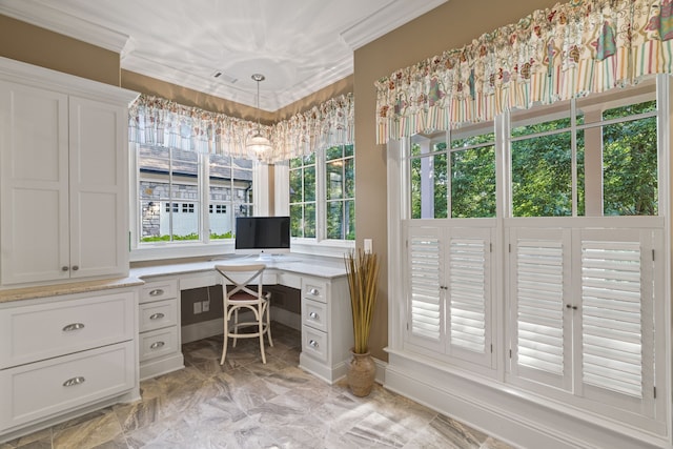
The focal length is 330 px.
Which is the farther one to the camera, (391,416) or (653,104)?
(391,416)

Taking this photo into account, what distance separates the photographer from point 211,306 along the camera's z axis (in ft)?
12.1

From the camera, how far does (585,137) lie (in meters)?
1.73

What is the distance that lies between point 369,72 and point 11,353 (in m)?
3.01

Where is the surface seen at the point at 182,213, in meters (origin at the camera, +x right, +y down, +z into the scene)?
(-1.67, -0.11, 3.54)

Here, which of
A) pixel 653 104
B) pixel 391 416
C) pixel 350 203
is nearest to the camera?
pixel 653 104

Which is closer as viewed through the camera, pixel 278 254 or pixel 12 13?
pixel 12 13

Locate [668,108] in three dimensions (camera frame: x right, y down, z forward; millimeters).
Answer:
(1451, -506, 1427)

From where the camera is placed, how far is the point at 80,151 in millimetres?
2316

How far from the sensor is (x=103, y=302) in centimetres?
222

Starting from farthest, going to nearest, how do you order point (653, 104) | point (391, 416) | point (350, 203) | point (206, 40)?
1. point (350, 203)
2. point (206, 40)
3. point (391, 416)
4. point (653, 104)

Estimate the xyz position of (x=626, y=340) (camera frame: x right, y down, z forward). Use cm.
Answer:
(136, 54, 153)

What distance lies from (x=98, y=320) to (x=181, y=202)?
62.9 inches

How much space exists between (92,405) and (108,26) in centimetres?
273

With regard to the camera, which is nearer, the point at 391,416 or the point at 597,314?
the point at 597,314

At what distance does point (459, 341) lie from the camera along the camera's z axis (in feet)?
6.92

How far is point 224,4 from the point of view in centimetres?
225

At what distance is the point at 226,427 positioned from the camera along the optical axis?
202cm

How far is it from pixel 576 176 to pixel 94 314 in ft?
10.0

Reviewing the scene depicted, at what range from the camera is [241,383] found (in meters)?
2.57

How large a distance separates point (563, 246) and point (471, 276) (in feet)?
1.73

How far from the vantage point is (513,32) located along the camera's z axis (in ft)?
5.76

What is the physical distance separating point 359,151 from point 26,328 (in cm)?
250
